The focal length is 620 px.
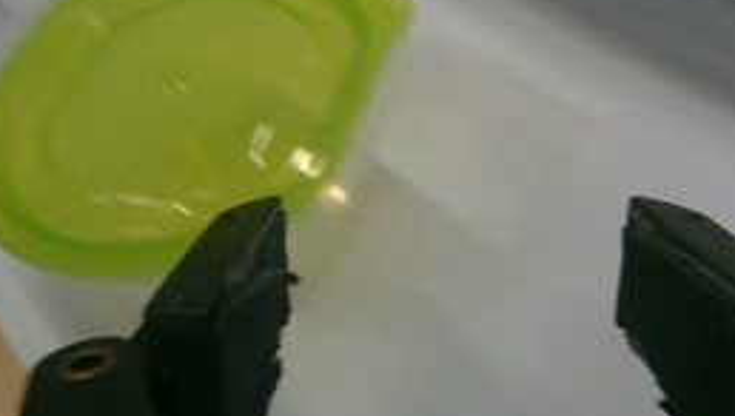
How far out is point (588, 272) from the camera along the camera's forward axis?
16.8 centimetres

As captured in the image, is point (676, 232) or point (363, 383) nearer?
point (676, 232)

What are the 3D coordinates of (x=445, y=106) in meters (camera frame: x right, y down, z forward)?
(0.027, -0.034, 0.207)

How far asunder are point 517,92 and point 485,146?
2.3cm

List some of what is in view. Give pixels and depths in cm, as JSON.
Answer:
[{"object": "tub", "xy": [169, 109], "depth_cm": 18.5}]

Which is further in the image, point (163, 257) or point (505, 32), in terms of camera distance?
point (505, 32)

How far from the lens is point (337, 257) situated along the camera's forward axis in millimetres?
189

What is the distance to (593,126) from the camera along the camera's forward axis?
0.625ft

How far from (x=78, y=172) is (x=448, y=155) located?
0.11 meters

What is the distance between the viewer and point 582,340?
0.525ft

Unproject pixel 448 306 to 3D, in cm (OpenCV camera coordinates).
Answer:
(2.3, 2.8, 17.3)

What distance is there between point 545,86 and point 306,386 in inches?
4.76

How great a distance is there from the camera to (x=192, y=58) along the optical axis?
0.624ft

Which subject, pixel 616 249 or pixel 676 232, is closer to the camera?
pixel 676 232

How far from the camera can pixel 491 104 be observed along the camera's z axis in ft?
0.67

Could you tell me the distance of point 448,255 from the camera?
7.12 inches

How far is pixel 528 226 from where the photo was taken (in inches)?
7.06

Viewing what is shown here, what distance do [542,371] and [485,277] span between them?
0.03 metres
